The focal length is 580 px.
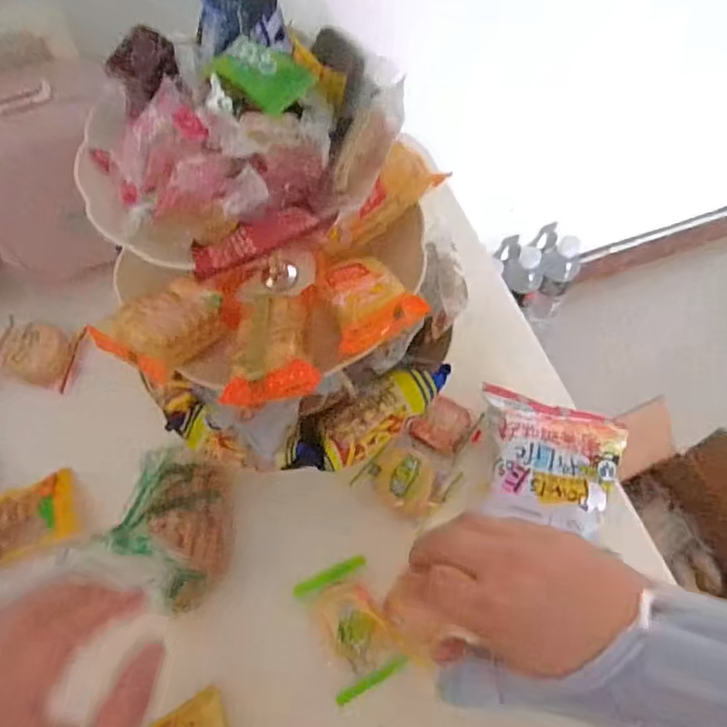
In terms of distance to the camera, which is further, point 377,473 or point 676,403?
point 676,403

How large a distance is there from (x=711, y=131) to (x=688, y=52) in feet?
0.539

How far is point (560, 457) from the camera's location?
0.400 metres

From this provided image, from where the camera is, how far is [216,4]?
0.901ft

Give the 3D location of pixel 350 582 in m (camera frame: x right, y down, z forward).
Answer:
(-0.010, 0.153, 0.408)

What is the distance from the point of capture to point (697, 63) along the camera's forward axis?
118.4cm

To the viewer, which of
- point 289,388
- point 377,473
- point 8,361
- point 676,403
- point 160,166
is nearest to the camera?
point 160,166

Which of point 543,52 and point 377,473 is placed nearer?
point 377,473

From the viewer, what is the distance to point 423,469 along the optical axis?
0.424 meters

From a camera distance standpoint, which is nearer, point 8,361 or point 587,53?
point 8,361

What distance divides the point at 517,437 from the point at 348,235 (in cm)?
18.0

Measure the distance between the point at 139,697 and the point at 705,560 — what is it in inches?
30.04

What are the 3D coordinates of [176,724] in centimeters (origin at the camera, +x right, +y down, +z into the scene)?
(-11.9, 22.8, 36.6)

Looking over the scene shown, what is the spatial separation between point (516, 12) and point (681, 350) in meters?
0.809

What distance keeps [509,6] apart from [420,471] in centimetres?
124.3

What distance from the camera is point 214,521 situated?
0.390 meters

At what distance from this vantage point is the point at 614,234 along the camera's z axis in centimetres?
129.3

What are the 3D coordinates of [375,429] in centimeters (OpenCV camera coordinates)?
(0.8, 4.2, 37.1)

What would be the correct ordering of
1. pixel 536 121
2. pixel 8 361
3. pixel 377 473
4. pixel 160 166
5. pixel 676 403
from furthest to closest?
pixel 536 121
pixel 676 403
pixel 8 361
pixel 377 473
pixel 160 166

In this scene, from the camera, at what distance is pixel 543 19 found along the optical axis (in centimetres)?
125.7

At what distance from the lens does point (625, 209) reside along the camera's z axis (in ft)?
4.203

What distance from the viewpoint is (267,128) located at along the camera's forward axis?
24.6cm

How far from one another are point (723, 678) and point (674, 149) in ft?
4.165
